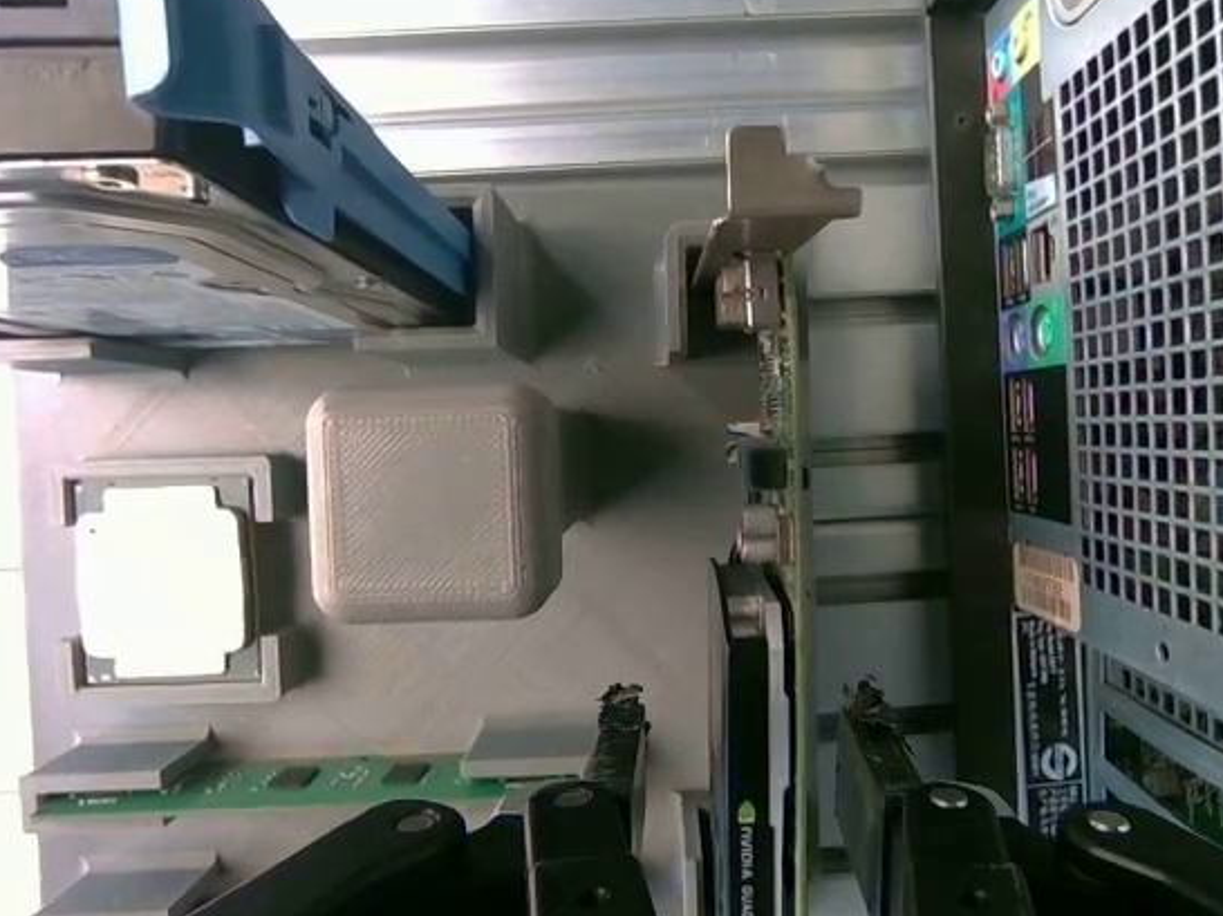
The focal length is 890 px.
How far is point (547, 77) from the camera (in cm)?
24.8
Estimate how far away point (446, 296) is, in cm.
19.3
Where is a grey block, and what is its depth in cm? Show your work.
Position in the image: (433, 500)
Endpoints: (307, 507), (563, 500)
Size in pixels = √((563 - 307)² + (507 - 500)²) = 256 px
Actual size ≈ 3.1 cm
Depth = focal length · actual size / size in pixels = 890 · 3.1 / 256 = 10.8 cm
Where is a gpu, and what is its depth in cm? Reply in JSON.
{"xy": [758, 809], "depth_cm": 17.3}
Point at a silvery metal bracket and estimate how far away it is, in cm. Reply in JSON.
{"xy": [778, 193], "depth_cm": 12.4}
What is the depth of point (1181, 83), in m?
0.149
